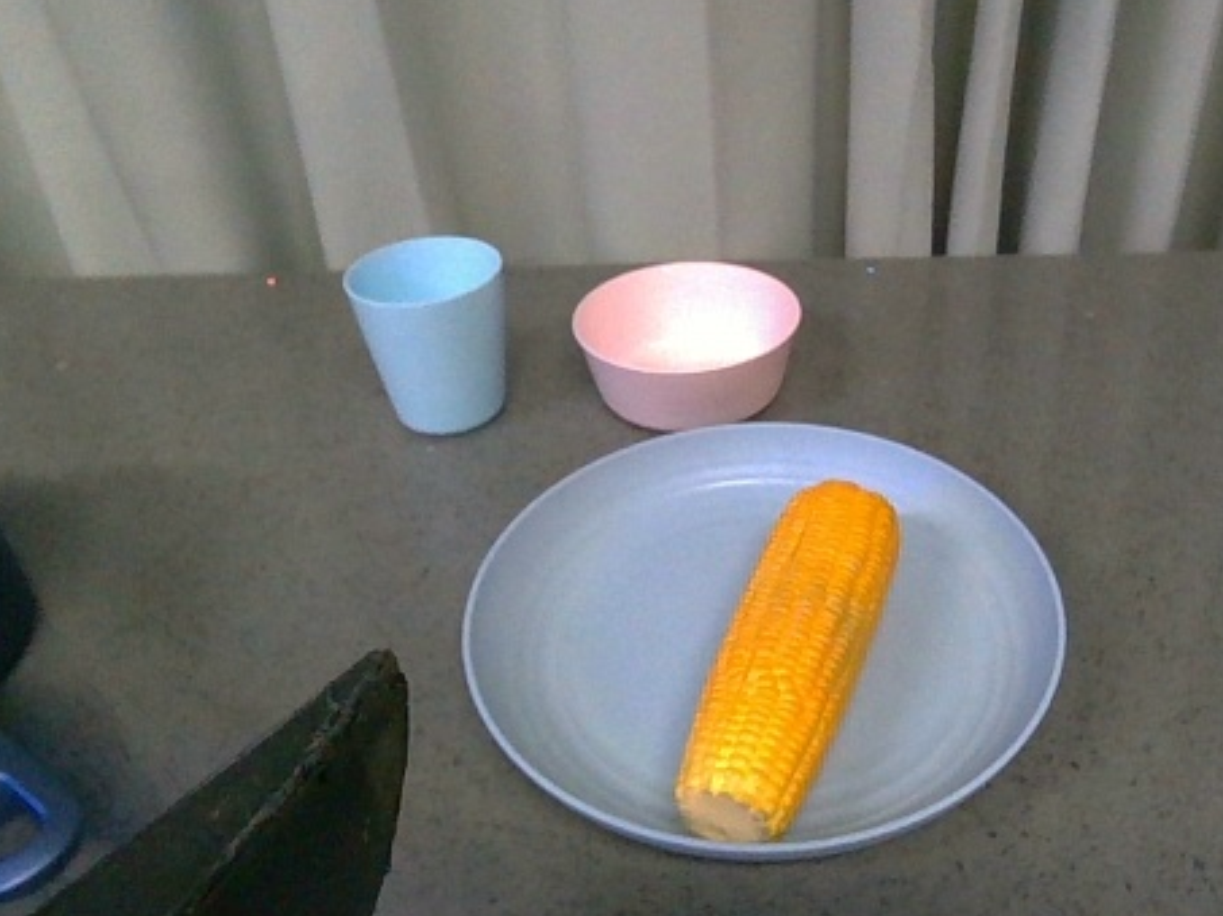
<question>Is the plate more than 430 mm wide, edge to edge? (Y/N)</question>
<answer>N</answer>
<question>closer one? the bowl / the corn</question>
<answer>corn</answer>
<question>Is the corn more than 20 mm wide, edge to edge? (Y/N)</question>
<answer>Y</answer>
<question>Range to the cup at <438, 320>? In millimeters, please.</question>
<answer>502</answer>
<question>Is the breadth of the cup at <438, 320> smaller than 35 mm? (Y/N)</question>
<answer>N</answer>
